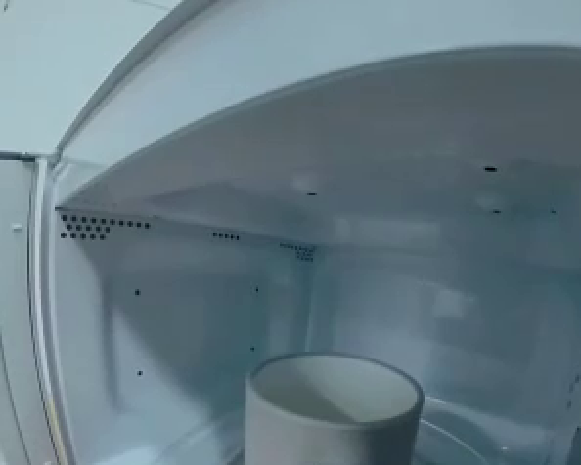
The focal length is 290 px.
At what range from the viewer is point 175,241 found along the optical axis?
22.5 cm

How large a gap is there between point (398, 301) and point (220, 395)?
8.22 inches

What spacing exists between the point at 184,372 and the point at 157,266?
0.310 ft

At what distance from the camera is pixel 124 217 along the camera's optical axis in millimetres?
190

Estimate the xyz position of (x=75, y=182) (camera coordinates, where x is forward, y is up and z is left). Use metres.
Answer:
(0.126, 0.028, 0.096)

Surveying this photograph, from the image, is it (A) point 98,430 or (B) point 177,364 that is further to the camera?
(B) point 177,364

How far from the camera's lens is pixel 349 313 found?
0.333 meters

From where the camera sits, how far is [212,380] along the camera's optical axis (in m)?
0.251

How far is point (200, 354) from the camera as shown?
9.62 inches

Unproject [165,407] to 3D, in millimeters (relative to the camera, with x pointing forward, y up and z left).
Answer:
(208, -135, 109)

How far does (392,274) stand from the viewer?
0.308 meters

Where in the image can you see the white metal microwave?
[486, 225]

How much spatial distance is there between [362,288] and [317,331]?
0.079m

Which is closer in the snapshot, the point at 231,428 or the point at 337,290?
the point at 231,428

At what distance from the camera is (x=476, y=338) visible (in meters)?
0.235

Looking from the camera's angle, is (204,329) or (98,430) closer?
(98,430)

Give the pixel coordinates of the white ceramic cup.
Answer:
(331, 419)

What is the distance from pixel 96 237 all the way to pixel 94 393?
4.01 inches

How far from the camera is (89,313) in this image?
168 millimetres
